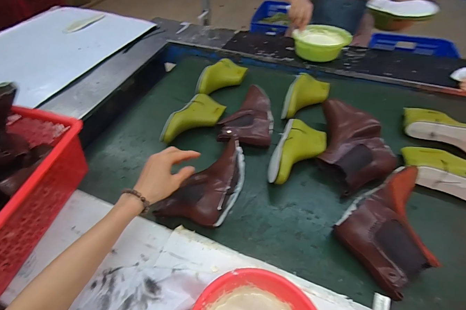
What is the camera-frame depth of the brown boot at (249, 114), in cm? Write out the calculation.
Opposite edges: (252, 84), (252, 145)
True size across the line of sight ≈ 17.8 cm
Size in the image = 145 - 84 = 61 px
Focal length ≈ 250 px
Depth = focal length * true size / size in the image = 250 * 17.8 / 61 = 73.0 cm
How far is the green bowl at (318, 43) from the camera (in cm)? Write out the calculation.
Opposite edges: (292, 36), (352, 36)
True size across the line of sight ≈ 23.1 cm
Size in the image = 352 - 292 = 60 px
Depth = focal length * true size / size in the image = 250 * 23.1 / 60 = 96.2 cm
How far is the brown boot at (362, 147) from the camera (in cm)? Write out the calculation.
Opposite edges: (326, 99), (369, 182)
True size across the line of sight ≈ 23.5 cm
Size in the image = sqrt((369 - 326)^2 + (182 - 99)^2) = 93 px
Depth = focal length * true size / size in the image = 250 * 23.5 / 93 = 63.2 cm
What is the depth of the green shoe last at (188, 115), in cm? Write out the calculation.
Opposite edges: (163, 142), (216, 101)
True size across the line of sight ≈ 19.4 cm
Size in the image = sqrt((216 - 163)^2 + (142 - 101)^2) = 67 px
Depth = focal length * true size / size in the image = 250 * 19.4 / 67 = 72.4 cm
